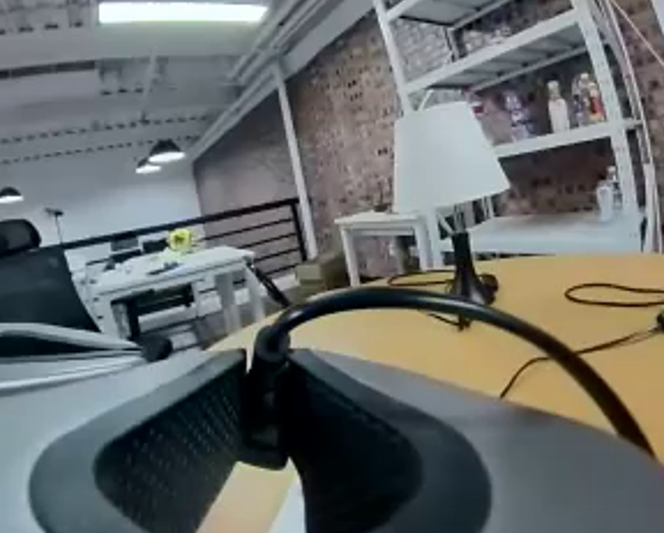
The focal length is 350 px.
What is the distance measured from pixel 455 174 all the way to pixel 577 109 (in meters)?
1.039

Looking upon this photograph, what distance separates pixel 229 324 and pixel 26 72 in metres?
2.884

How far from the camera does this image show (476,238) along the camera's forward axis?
1600 mm

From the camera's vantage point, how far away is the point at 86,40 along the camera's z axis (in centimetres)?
197.1

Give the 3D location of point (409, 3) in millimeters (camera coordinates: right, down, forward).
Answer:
(412, -1207, 1329)

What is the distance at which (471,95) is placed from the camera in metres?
1.745

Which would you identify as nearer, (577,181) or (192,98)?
(577,181)

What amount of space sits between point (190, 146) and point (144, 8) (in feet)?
11.127

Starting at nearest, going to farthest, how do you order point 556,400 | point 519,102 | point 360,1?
1. point 556,400
2. point 519,102
3. point 360,1

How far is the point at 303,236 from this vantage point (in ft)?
11.853

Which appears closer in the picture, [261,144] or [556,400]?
[556,400]

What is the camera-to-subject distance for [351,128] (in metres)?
2.719

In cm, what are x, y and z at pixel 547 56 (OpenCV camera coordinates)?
(106.2, -91.7, 133.0)

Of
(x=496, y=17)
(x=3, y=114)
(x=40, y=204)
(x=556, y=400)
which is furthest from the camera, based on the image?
(x=40, y=204)

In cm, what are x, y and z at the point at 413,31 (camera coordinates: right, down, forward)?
(59.7, -151.6, 194.2)

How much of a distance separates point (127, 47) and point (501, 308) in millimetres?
3176

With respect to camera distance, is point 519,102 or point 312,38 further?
point 312,38

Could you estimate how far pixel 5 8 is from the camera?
1.341m

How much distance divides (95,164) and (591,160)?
5.234 meters

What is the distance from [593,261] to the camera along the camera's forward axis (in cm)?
63.8

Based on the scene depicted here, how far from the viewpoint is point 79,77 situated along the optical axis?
2.354m

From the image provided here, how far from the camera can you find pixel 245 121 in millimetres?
4053

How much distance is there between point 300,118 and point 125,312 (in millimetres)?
2592
